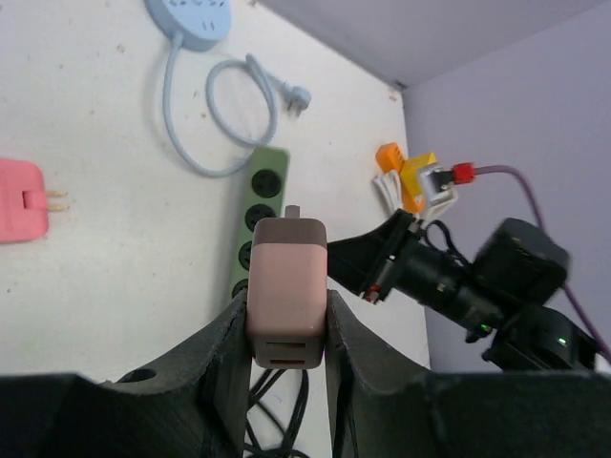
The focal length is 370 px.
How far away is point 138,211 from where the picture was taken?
37.9 centimetres

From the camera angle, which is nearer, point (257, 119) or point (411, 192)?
point (257, 119)

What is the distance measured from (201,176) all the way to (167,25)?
0.567ft

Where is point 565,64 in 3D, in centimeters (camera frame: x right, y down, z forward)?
(49.1, -32.5, 71.1)

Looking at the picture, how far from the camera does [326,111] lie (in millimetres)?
644

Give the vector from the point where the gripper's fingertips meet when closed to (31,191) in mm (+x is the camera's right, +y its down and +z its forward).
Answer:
(-221, -58, 152)

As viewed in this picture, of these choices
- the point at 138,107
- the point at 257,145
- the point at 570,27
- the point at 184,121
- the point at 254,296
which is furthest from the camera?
the point at 570,27

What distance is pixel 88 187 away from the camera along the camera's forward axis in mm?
347

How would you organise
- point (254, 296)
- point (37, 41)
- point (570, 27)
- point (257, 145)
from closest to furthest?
point (254, 296) < point (37, 41) < point (257, 145) < point (570, 27)

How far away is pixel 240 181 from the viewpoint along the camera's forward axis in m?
0.482

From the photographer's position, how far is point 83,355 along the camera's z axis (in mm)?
325

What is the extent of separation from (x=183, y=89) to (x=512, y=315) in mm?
430

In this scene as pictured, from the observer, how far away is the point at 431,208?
1.186ft

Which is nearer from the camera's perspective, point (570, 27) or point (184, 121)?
point (184, 121)

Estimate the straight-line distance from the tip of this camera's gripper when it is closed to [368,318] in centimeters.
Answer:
53.2

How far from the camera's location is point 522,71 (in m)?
0.761

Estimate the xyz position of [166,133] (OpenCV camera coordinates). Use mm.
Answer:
(-163, -111, 415)

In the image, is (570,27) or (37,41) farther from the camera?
(570,27)

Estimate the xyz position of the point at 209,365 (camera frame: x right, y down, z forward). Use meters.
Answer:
(-0.021, 0.028, 0.077)

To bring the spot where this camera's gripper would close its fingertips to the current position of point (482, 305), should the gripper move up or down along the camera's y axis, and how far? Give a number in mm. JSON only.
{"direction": "down", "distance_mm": 45}

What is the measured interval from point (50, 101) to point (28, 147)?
49 millimetres

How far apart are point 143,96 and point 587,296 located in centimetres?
78.3

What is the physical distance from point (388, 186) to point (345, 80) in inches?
8.50

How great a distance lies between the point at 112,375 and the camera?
0.340m

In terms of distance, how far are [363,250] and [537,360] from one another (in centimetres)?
18.3

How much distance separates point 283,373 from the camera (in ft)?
1.609

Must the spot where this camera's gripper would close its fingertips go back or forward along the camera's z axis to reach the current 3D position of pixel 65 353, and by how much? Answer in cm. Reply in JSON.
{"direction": "forward", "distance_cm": 16.7}
